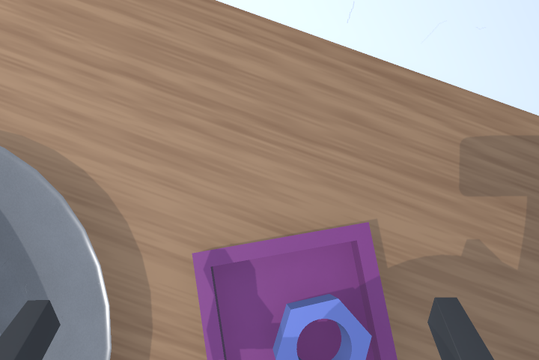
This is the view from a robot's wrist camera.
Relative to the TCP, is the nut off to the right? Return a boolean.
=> true
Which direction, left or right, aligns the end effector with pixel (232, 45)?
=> left
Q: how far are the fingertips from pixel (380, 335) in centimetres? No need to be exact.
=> 11 centimeters
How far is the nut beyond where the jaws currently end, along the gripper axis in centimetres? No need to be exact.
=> 5 centimeters
